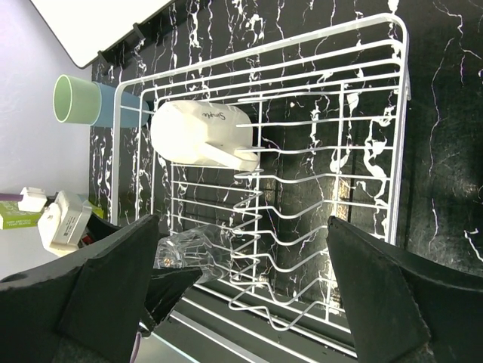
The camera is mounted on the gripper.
1. Measure longest side of the cream handled mug.
approximately 12.7 cm
2. For a 3.6 cm opening, is the cream handled mug narrow enough? Reply YES or NO.
NO
3. Tell me the distance from the viewpoint to the cream handled mug.
approximately 32.7 cm
